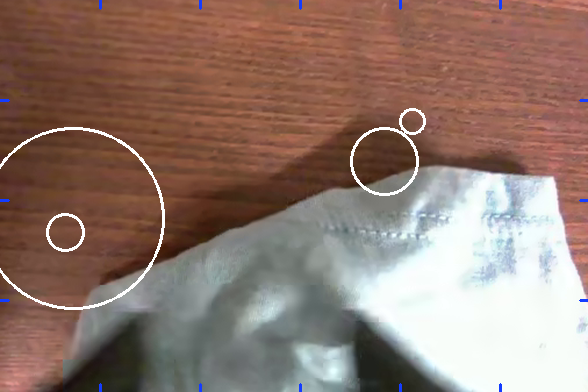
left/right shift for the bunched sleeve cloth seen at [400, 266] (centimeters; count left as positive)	-4.5
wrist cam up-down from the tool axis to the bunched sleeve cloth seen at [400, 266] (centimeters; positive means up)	0.6
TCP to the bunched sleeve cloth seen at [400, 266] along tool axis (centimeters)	1.9
